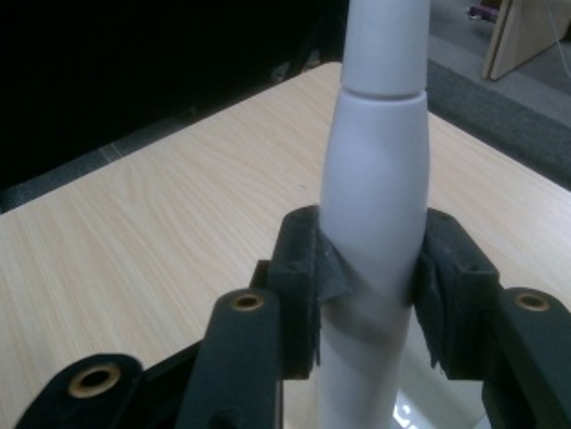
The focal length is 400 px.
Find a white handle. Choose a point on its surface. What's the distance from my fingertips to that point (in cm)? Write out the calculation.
Where the fingertips would meet: at (359, 233), depth ≈ 11.2 cm
White handle: at (377, 175), depth ≈ 8.0 cm
Forward = object depth − fingertip depth = 8.0 − 11.2 = -3.2 cm
Right of the fingertips ≈ 0.1 cm
Down from the fingertips ≈ -1.4 cm
Straight-line distance = √(forward² + right² + down²) = √((-3.2)² + 0.1² + (-1.4)²) = 3.5 cm
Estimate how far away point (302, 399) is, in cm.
29.0
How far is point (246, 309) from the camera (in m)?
0.067
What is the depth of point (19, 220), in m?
0.412
